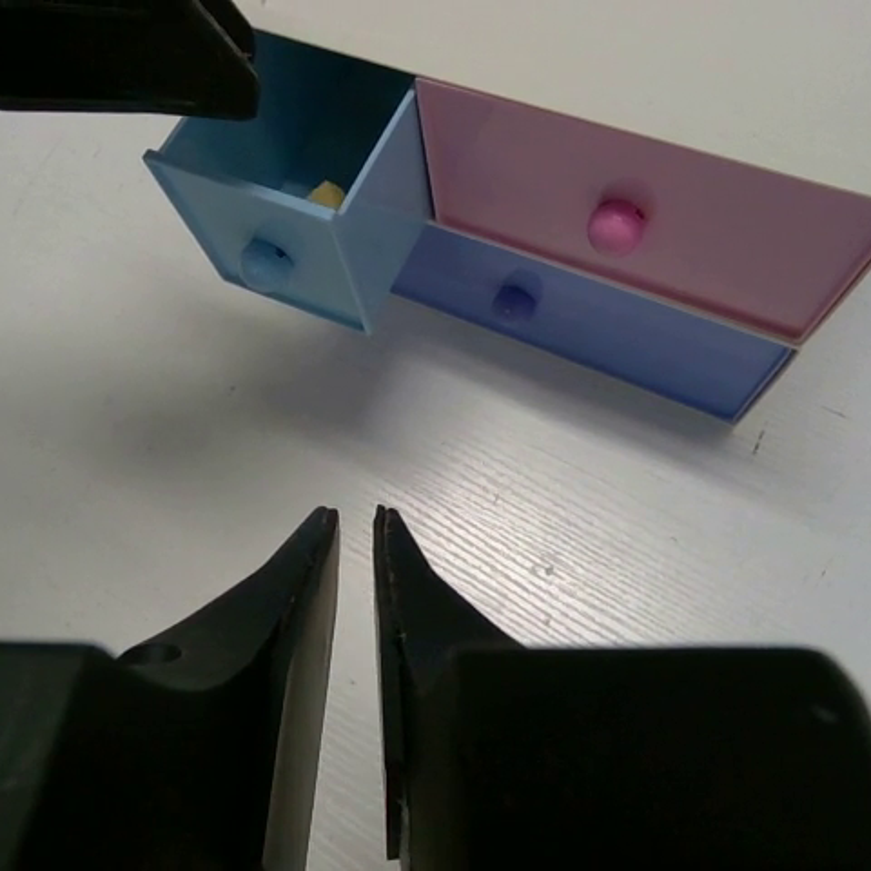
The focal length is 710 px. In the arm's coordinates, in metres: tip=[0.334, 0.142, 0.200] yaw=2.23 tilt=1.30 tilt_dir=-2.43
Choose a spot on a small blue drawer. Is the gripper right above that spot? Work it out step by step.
Small blue drawer: pixel (338, 122)
Going straight down, the gripper lands at: (434, 646)
Gap right in the picture ≈ -0.028 m
Gap up in the picture ≈ 0.201 m
Picture right, in the arm's axes = (cos(yaw), sin(yaw)) = (cos(2.23), sin(2.23)) = (-0.612, 0.790)
Picture up, in the arm's axes = (-sin(yaw), cos(yaw)) = (-0.790, -0.612)
Move = gap right × picture right + gap up × picture up = -0.028 × (-0.612, 0.790) + 0.201 × (-0.790, -0.612) = (-0.142, -0.145) m
New position = tip + move = (0.334, 0.142) + (-0.142, -0.145) = (0.192, -0.003) m
Length of the move = √((-0.142)² + (-0.145)²) = 0.203 m
Lined up (within 0.02 m)? 0.203 ≥ 0.02, so no
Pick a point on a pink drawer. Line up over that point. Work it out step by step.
Pink drawer: pixel (750, 245)
Going straight down, the gripper lands at: (434, 646)
Gap right in the picture ≈ 0.114 m
Gap up in the picture ≈ 0.106 m
Picture right, in the arm's axes = (cos(yaw), sin(yaw)) = (cos(2.23), sin(2.23)) = (-0.612, 0.790)
Picture up, in the arm's axes = (-sin(yaw), cos(yaw)) = (-0.790, -0.612)
Move = gap right × picture right + gap up × picture up = 0.114 × (-0.612, 0.790) + 0.106 × (-0.790, -0.612) = (-0.154, 0.025) m
New position = tip + move = (0.334, 0.142) + (-0.154, 0.025) = (0.180, 0.167) m
Length of the move = √((-0.154)² + 0.025²) = 0.156 m
Already lined up (within 0.02 m)? 0.156 ≥ 0.02, so no
